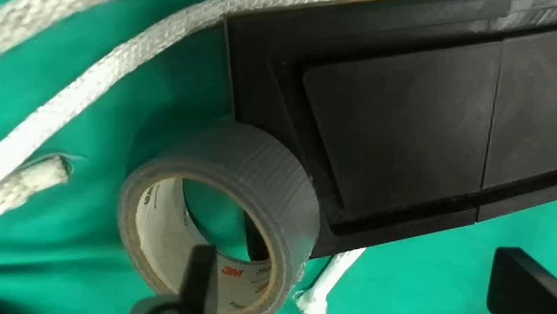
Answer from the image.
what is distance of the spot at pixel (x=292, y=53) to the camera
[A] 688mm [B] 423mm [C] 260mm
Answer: [C] 260mm
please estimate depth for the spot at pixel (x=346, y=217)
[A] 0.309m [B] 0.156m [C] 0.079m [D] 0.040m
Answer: [A] 0.309m
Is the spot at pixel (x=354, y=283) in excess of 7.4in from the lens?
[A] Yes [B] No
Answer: [A] Yes
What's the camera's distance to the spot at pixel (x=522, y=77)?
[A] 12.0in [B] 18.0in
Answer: [A] 12.0in
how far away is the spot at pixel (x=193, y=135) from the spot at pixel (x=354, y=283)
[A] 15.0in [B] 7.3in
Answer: [B] 7.3in
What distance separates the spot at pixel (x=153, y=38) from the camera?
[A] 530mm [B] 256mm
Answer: [B] 256mm
